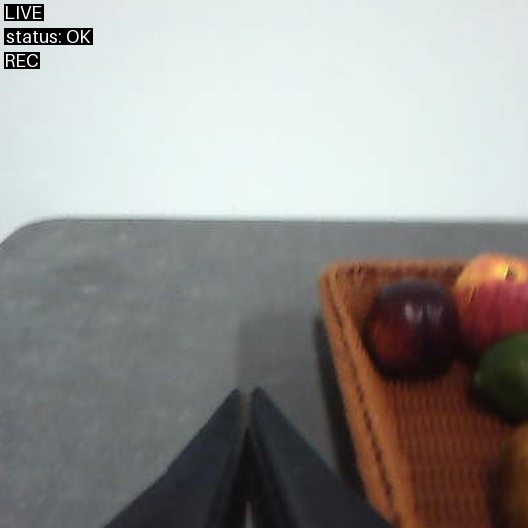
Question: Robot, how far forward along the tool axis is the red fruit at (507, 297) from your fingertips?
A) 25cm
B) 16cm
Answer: A

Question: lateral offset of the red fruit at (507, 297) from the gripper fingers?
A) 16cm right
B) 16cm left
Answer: A

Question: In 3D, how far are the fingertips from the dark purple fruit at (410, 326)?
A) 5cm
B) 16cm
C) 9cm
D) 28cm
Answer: D

